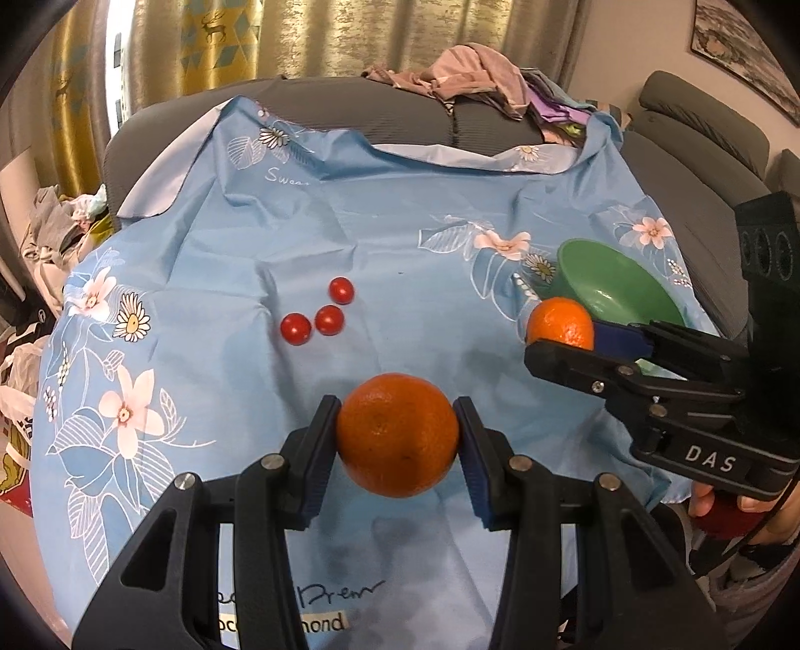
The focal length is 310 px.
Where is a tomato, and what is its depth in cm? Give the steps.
Position in the image: (295, 328)
Endpoints: (296, 313), (296, 345)
Size in the image = 345 - 313 = 32 px
True size ≈ 2.9 cm
Depth = focal length · true size / size in the image = 310 · 2.9 / 32 = 28.1 cm
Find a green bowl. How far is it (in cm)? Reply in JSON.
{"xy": [618, 292], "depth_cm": 36.8}
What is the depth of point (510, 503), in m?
0.07
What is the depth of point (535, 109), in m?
0.57
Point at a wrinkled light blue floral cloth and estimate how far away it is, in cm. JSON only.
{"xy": [168, 366], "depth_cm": 22.2}
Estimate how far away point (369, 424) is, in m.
0.09
